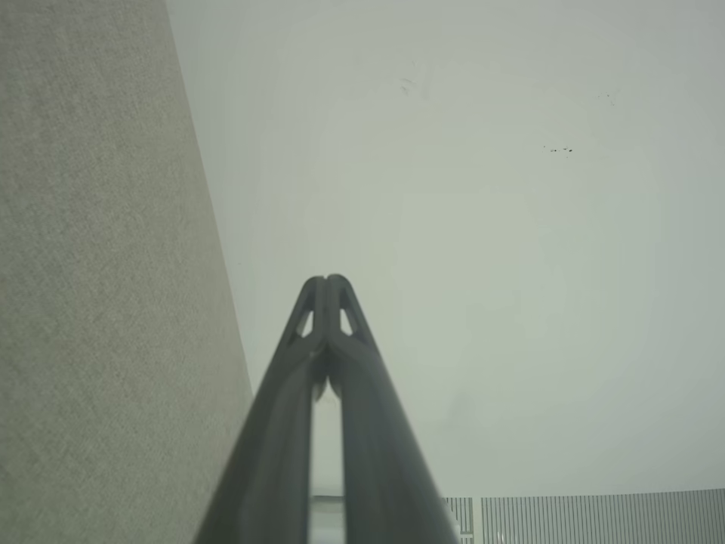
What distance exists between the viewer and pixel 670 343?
804 millimetres

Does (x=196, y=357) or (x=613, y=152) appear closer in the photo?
(x=196, y=357)

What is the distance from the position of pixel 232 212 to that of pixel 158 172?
1.193ft

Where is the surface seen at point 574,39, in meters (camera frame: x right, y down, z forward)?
(0.296, -0.325, 0.511)

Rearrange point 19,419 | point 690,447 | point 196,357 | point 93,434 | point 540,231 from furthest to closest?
point 690,447, point 540,231, point 196,357, point 93,434, point 19,419

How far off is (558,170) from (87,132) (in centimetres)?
64.9

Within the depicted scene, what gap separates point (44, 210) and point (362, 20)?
1.544 feet

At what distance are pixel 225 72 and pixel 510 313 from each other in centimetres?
69.1

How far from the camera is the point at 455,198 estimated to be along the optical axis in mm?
641

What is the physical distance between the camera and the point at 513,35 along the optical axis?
505 millimetres

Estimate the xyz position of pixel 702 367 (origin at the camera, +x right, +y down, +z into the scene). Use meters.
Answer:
(0.746, 0.210, 0.828)

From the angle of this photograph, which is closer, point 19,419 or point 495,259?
point 19,419

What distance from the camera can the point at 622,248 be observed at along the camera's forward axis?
28.31 inches

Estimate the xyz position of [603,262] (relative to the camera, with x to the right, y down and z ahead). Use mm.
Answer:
(467, -19, 736)

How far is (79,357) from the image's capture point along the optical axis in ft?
0.609

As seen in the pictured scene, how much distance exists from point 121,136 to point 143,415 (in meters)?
0.187

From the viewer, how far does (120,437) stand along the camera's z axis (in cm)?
22.2

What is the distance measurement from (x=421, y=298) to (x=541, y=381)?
0.367 m

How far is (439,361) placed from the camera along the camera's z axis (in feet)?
2.866

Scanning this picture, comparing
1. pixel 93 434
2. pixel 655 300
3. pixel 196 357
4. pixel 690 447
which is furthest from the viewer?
pixel 690 447

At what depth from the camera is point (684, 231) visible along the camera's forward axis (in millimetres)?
694

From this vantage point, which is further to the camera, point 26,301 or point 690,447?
point 690,447

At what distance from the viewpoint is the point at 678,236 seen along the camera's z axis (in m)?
0.703
